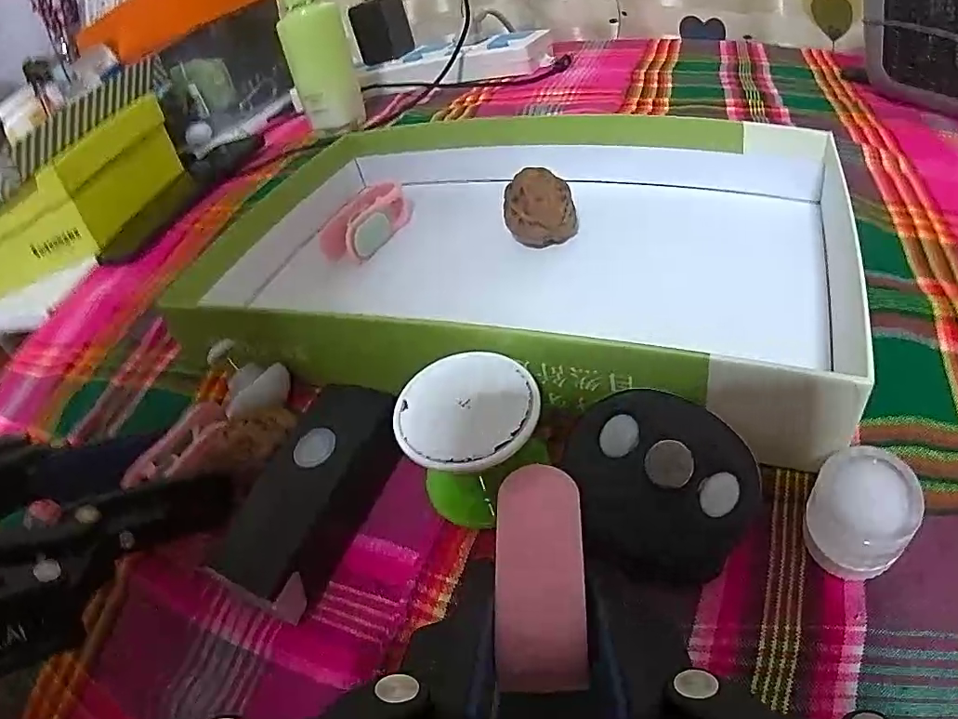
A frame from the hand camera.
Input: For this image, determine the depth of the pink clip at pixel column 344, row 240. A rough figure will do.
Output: That's 24 centimeters.
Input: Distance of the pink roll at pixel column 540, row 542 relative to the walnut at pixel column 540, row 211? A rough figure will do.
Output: Close to 14 centimeters.
